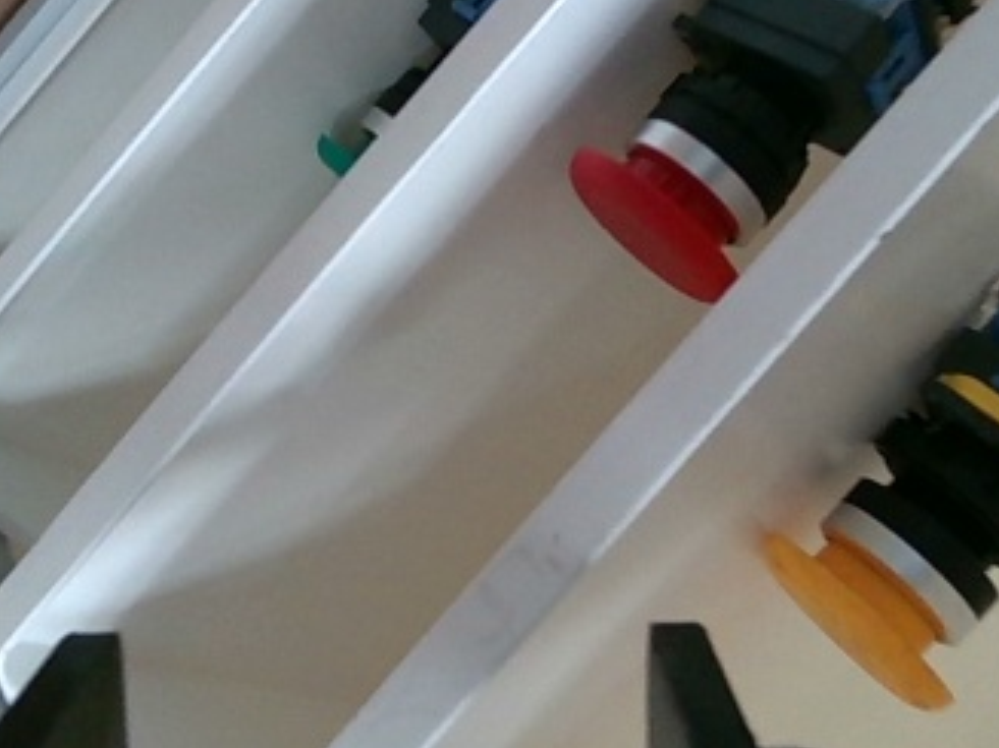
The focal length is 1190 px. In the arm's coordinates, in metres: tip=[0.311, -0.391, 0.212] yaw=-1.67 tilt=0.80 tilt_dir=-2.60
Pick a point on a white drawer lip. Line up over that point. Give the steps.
White drawer lip: at (551, 551)
Where the gripper would land: (216, 396)
Offset right in the image ≈ 0.026 m
Offset up in the image ≈ 0.011 m (measured parallel to the ground, though from here the point appears below the landing spot)
Image right, in the arm's axes = (cos(yaw), sin(yaw)) = (cos(-1.67), sin(-1.67)) = (-0.099, -0.995)
Image up, in the arm's axes = (-sin(yaw), cos(yaw)) = (0.995, -0.099)
Move = offset right × image right + offset up × image up = 0.026 × (-0.099, -0.995) + 0.011 × (0.995, -0.099) = (0.008, -0.027) m
New position = tip + move = (0.311, -0.391) + (0.008, -0.027) = (0.319, -0.418) m
Length of the move = √(0.008² + (-0.027)²) = 0.028 m
Lined up already (within 0.02 m)? 0.028 ≥ 0.02, so no
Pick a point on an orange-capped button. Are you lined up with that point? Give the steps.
Orange-capped button: at (914, 569)
Where the gripper would land: (216, 396)
Offset right in the image ≈ 0.086 m
Offset up in the image ≈ -0.017 m
Image right, in the arm's axes = (cos(yaw), sin(yaw)) = (cos(-1.67), sin(-1.67)) = (-0.099, -0.995)
Image up, in the arm's axes = (-sin(yaw), cos(yaw)) = (0.995, -0.099)
Move = offset right × image right + offset up × image up = 0.086 × (-0.099, -0.995) + (-0.017) × (0.995, -0.099) = (-0.025, -0.084) m
New position = tip + move = (0.311, -0.391) + (-0.025, -0.084) = (0.286, -0.475) m
Length of the move = √((-0.025)² + (-0.084)²) = 0.088 m
Lined up (within 0.02 m)? 0.088 ≥ 0.02, so no
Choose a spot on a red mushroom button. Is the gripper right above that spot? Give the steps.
Red mushroom button: at (685, 199)
Where the gripper would land: (216, 396)
Offset right in the image ≈ 0.082 m
Offset up in the image ≈ 0.023 m
Image right, in the arm's axes = (cos(yaw), sin(yaw)) = (cos(-1.67), sin(-1.67)) = (-0.099, -0.995)
Image up, in the arm's axes = (-sin(yaw), cos(yaw)) = (0.995, -0.099)
Move = offset right × image right + offset up × image up = 0.082 × (-0.099, -0.995) + 0.023 × (0.995, -0.099) = (0.015, -0.084) m
New position = tip + move = (0.311, -0.391) + (0.015, -0.084) = (0.326, -0.475) m
Length of the move = √(0.015² + (-0.084)²) = 0.085 m
Lined up (within 0.02 m)? 0.085 ≥ 0.02, so no
